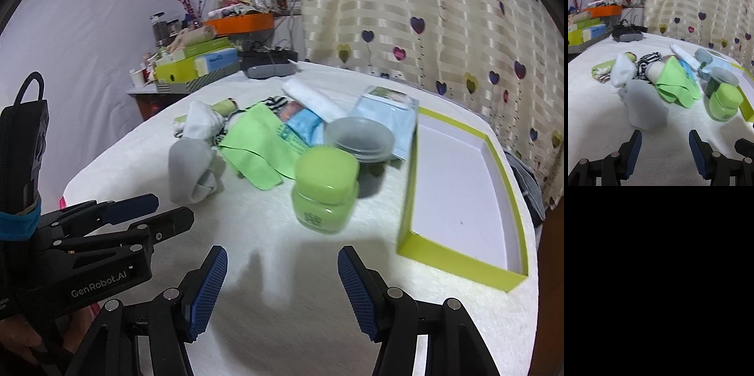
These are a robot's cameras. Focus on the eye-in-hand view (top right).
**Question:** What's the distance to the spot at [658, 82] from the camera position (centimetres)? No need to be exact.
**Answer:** Approximately 19cm.

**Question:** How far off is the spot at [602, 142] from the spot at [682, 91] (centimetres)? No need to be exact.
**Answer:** Approximately 15cm.

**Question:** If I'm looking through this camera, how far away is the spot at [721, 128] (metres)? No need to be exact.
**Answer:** Approximately 0.18m.

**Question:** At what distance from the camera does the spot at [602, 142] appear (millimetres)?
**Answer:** Approximately 130mm.

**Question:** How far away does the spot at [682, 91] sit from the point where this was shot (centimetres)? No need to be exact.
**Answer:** Approximately 19cm.

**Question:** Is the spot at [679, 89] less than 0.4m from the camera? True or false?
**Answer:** True.

